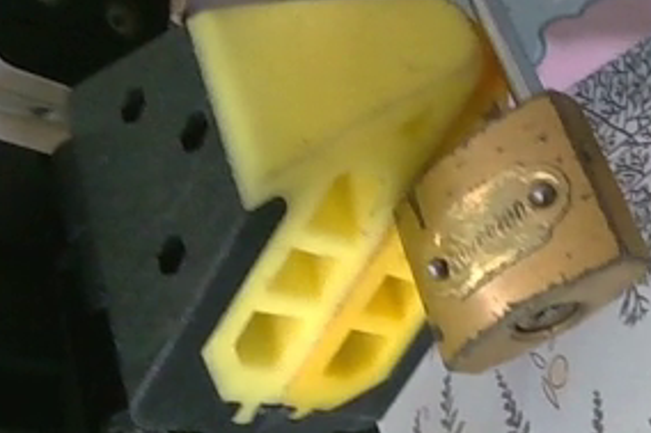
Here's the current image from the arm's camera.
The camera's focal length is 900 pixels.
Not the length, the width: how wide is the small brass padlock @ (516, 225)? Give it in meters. 0.030
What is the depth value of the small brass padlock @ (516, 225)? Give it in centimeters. 11.4
